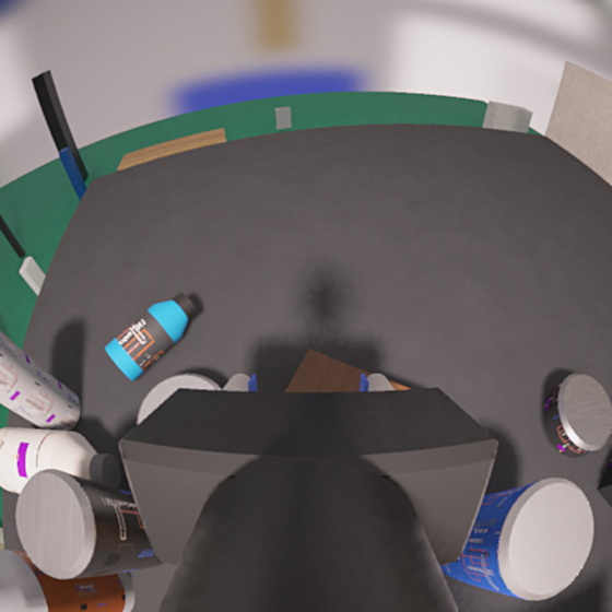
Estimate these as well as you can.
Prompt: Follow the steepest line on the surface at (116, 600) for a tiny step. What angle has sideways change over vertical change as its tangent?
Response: 0°

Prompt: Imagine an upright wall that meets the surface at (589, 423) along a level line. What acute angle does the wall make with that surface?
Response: 90°

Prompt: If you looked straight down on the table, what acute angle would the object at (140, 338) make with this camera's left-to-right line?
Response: 51°

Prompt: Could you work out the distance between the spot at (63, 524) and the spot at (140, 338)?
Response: 18.9 cm

